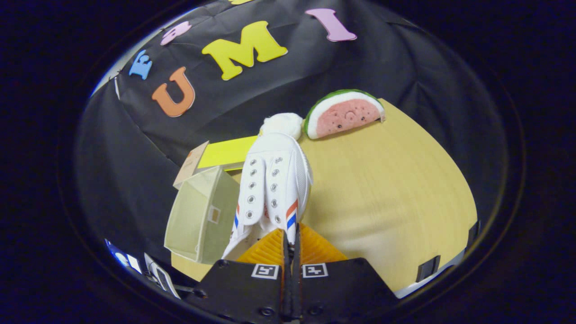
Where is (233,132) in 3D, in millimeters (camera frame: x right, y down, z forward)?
(-344, -222, 787)

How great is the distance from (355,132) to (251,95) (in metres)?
0.537

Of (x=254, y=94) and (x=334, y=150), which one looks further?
(x=254, y=94)

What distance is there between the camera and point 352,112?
416 millimetres

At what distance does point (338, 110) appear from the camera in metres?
0.416

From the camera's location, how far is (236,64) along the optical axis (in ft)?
1.613

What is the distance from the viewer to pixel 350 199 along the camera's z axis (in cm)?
33.0

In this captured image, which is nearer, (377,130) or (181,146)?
(377,130)

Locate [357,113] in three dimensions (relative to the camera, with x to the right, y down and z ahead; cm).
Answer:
(21.7, -19.8, 41.5)

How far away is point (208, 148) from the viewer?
0.581 meters

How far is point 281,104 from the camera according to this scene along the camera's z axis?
0.692m

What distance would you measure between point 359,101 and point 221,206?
0.516 metres

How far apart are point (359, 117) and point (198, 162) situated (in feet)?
2.186

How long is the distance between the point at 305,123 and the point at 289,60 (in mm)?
407

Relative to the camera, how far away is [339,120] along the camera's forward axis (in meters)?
0.438

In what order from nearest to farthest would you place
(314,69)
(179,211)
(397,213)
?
(397,213), (179,211), (314,69)

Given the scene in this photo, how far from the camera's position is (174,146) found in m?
0.761

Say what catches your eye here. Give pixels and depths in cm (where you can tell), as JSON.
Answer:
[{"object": "white shoe", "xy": [274, 180]}, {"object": "storage box", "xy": [202, 216]}, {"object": "wooden table", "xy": [396, 193], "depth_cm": 28.6}, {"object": "plush watermelon slice", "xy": [344, 112], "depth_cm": 41.8}, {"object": "white fluffy ball", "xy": [282, 123], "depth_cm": 47.6}, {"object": "tan card-like panel", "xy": [191, 164], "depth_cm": 54.7}]
